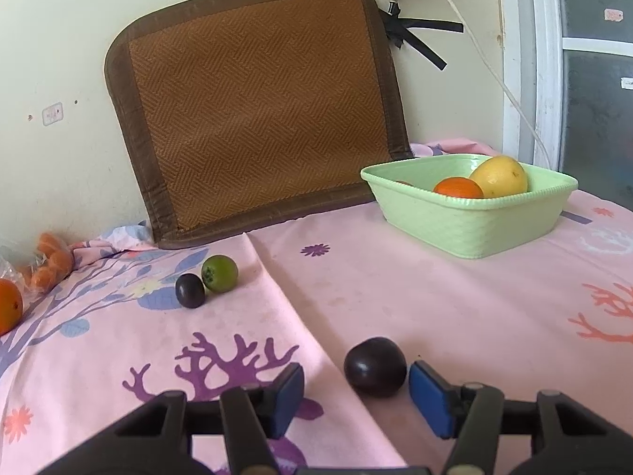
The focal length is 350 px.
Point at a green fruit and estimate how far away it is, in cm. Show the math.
Pixel: (218, 269)
Edges: (219, 254), (219, 292)
Size in the image = 292 - 254 = 38 px
Actual size ≈ 2.8 cm
Depth = focal length · actual size / size in the image = 350 · 2.8 / 38 = 25.8 cm
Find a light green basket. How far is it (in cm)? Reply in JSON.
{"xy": [464, 227], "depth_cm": 24.5}
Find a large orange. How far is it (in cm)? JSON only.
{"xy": [453, 187], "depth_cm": 24.7}
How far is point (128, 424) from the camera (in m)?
0.069
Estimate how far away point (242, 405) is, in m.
0.090
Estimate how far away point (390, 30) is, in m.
0.418
